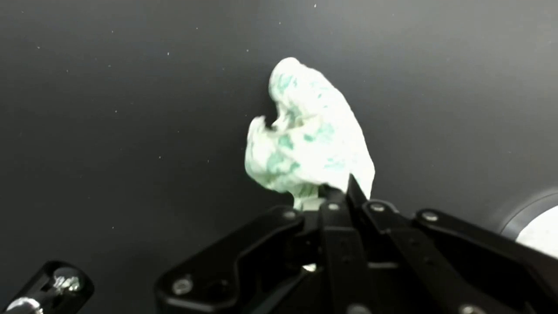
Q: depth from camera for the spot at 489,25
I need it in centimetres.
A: Estimated at 28.6 cm.
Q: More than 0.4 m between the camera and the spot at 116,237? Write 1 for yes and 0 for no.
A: 0
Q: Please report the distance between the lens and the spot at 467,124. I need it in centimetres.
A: About 30.7 cm from the camera.
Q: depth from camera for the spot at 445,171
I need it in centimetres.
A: The camera is 31.7 cm from the spot at 445,171.
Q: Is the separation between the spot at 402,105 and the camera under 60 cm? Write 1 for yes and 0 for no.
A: 1
